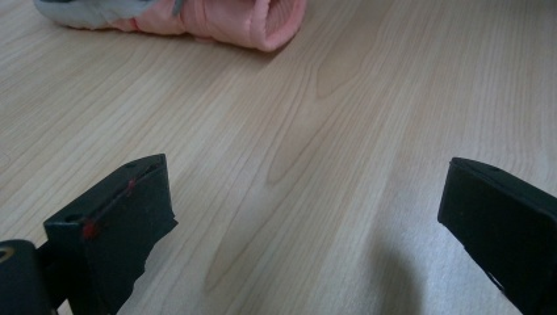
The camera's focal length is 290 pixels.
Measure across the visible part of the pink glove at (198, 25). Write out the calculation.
Actual size ≈ 17.0 cm
Opposite edges: (67, 25), (300, 25)
Size in the image = 300 - 67 = 233 px
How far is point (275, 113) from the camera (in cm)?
15.4
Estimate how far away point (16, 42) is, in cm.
20.5
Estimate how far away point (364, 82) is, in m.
0.163
